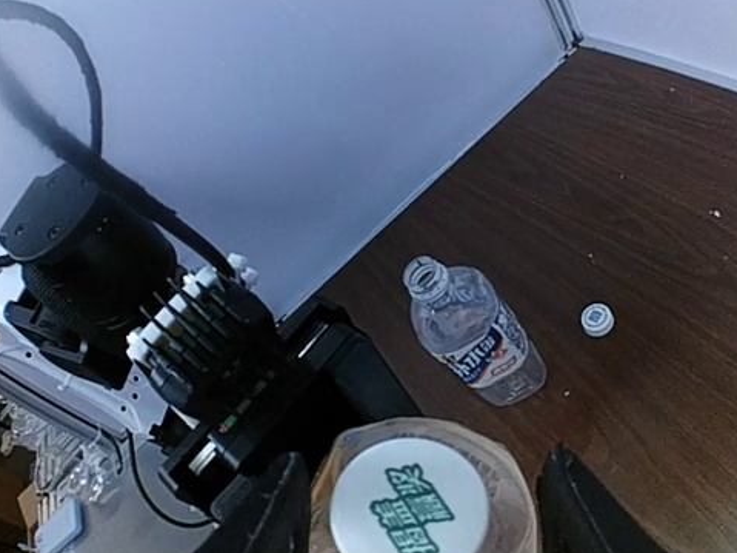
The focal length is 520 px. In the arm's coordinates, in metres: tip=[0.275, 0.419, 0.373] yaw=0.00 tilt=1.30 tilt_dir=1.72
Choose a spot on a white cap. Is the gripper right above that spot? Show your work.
White cap: at (411, 510)
Spot straight below the gripper: (425, 480)
Offset right in the picture ≈ 0.001 m
Offset up in the picture ≈ -0.008 m
Picture right, in the arm's axes = (cos(yaw), sin(yaw)) = (cos(0.00), sin(0.00)) = (1.000, 0.000)
Picture up, in the arm's axes = (-sin(yaw), cos(yaw)) = (0.000, 1.000)
Move = offset right × picture right + offset up × picture up = 0.001 × (1.000, 0.000) + (-0.008) × (0.000, 1.000) = (0.001, -0.008) m
Target = tip + move = (0.275, 0.419) + (0.001, -0.008) = (0.276, 0.411) m
Distance to move = √(0.001² + (-0.008)²) = 0.008 m
Lined up (within 0.02 m)? 0.008 < 0.02, so yes
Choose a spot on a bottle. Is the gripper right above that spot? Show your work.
Bottle: at (465, 325)
Spot straight below the gripper: (425, 480)
Offset right in the picture ≈ -0.073 m (as if seen from straight overhead; perspective puts the point's pixel right of the landing spot)
Offset up in the picture ≈ 0.186 m
Picture right, in the arm's axes = (cos(yaw), sin(yaw)) = (cos(0.00), sin(0.00)) = (1.000, 0.000)
Picture up, in the arm's axes = (-sin(yaw), cos(yaw)) = (0.000, 1.000)
Move = offset right × picture right + offset up × picture up = -0.073 × (1.000, 0.000) + 0.186 × (0.000, 1.000) = (-0.073, 0.186) m
Target = tip + move = (0.275, 0.419) + (-0.073, 0.186) = (0.202, 0.605) m
Distance to move = √((-0.073)² + 0.186²) = 0.200 m
Lined up (within 0.02 m)? 0.200 ≥ 0.02, so no
